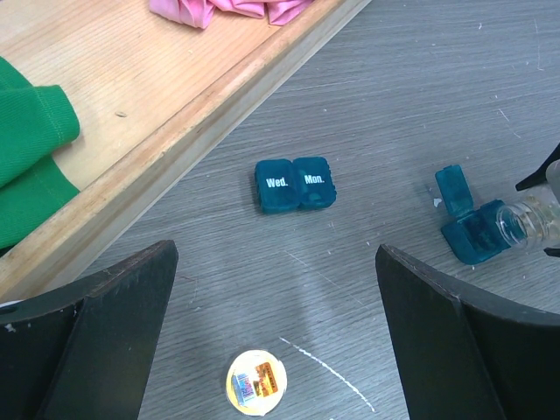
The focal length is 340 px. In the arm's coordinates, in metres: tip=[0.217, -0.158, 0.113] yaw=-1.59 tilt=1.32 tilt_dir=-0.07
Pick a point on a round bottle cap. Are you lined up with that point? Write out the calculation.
Round bottle cap: at (257, 380)
Spot straight below the gripper: (246, 295)
Offset right in the image ≈ 0.008 m
Offset up in the image ≈ -0.054 m
Image right, in the arm's axes = (cos(yaw), sin(yaw)) = (cos(-1.59), sin(-1.59)) = (-0.019, -1.000)
Image up, in the arm's axes = (-sin(yaw), cos(yaw)) = (1.000, -0.019)
Move = offset right · image right + offset up · image up = 0.008 · (-0.019, -1.000) + (-0.054) · (1.000, -0.019) = (-0.054, -0.007) m
Target = tip + move = (0.217, -0.158) + (-0.054, -0.007) = (0.163, -0.165) m
Distance to move = √((-0.054)² + (-0.007)²) = 0.054 m
Lined up (within 0.02 m)? 0.054 ≥ 0.02, so no
